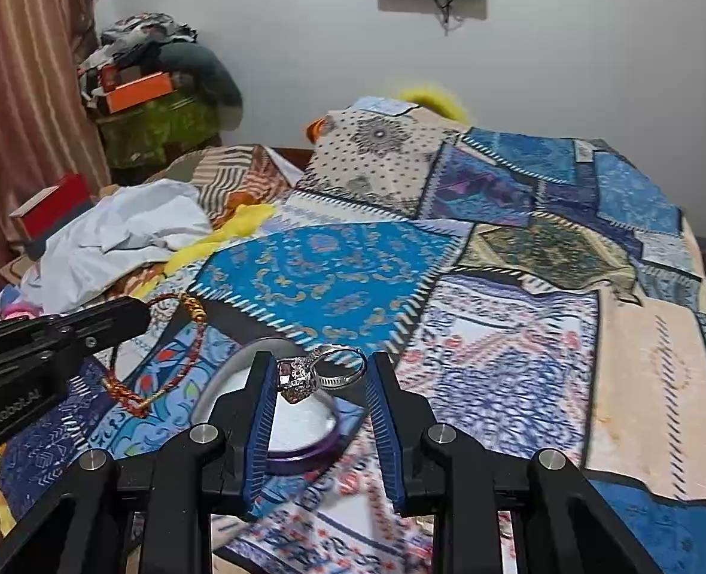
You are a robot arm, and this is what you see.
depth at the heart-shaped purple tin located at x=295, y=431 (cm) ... 22.8
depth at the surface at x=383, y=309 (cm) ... 33.5
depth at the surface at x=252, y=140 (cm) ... 169.0
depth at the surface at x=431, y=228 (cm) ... 48.9
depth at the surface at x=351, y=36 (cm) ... 123.1
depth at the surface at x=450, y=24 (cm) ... 108.5
